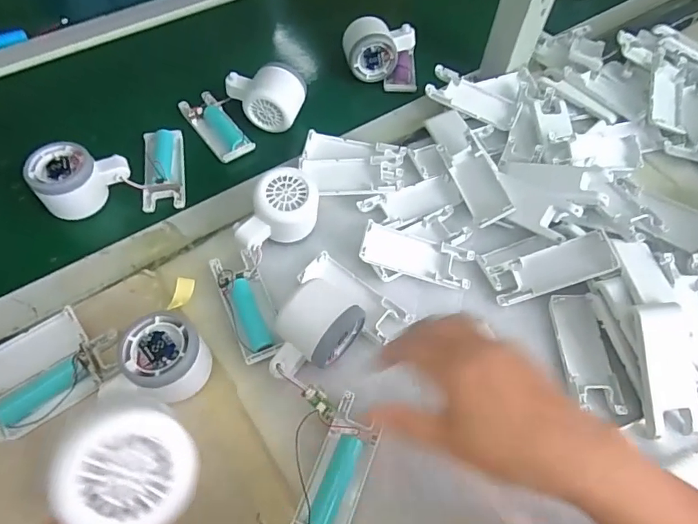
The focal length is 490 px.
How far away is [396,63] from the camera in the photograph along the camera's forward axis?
583 mm

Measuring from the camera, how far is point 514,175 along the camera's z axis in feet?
1.62

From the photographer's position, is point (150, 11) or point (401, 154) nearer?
point (401, 154)

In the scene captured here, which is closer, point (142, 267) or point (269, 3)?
point (142, 267)

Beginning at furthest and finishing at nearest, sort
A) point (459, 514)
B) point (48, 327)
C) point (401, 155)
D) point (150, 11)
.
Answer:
point (150, 11) > point (401, 155) > point (48, 327) > point (459, 514)

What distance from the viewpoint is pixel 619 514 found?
0.794 feet

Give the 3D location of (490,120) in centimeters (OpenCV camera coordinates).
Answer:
(15.7, -15.8, 54.4)

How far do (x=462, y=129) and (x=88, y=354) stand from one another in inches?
16.02

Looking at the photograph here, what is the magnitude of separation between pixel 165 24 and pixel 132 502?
0.64m

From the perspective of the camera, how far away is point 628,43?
0.56 m

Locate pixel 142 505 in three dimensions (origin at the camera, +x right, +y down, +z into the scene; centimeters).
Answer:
(-9.2, 10.8, 21.7)

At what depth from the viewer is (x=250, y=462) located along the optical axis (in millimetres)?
374

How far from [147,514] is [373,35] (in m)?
0.52

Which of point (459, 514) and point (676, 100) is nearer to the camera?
point (459, 514)

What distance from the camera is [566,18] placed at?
65.7 cm

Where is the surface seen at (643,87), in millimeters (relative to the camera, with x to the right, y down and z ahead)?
(339, -201, 564)

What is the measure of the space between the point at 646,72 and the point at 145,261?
581 millimetres

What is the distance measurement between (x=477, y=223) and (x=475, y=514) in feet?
0.84

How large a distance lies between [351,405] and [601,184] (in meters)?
0.32

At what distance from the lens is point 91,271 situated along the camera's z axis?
45.2 cm

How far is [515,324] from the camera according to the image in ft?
1.45

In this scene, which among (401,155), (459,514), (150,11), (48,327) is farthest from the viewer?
(150,11)

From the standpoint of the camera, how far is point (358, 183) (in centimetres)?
49.2
